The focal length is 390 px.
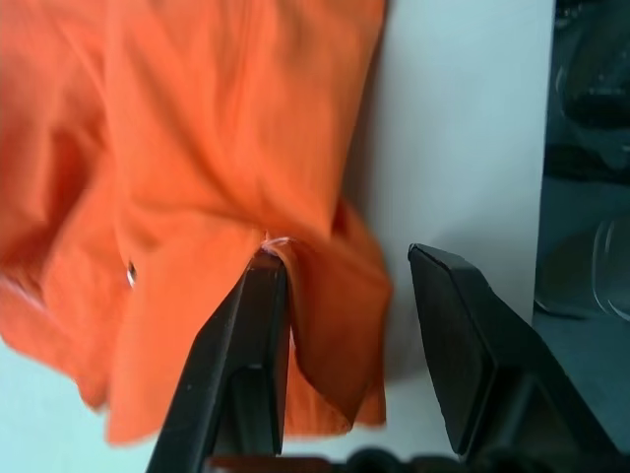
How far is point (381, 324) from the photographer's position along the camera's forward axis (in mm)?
105

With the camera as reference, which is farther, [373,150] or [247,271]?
[373,150]

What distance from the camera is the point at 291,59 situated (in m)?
0.114

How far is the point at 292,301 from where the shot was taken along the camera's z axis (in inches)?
3.42

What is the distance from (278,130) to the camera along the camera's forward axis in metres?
0.109

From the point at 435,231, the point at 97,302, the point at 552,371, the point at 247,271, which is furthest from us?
the point at 97,302

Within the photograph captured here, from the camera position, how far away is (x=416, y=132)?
0.122 meters

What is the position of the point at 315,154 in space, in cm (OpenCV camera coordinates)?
(0.1, -2.3, 10.9)

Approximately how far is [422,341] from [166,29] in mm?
128

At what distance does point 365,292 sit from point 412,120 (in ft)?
0.189

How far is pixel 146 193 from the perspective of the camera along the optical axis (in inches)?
4.99

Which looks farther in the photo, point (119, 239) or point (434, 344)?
point (119, 239)

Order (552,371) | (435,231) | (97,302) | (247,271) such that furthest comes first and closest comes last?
(97,302) > (435,231) > (247,271) > (552,371)

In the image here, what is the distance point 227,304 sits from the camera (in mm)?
75

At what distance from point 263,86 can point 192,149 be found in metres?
0.031

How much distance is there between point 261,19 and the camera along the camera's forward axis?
0.118m

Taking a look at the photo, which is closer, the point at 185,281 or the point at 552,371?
the point at 552,371

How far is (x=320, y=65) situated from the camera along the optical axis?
115 millimetres

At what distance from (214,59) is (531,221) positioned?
107 mm

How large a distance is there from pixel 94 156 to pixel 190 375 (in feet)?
0.466

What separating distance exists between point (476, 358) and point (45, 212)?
0.614 ft

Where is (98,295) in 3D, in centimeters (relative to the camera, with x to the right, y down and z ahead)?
(-8.4, 2.3, 15.2)

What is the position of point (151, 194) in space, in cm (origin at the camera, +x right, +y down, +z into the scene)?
(-5.3, -1.4, 12.6)
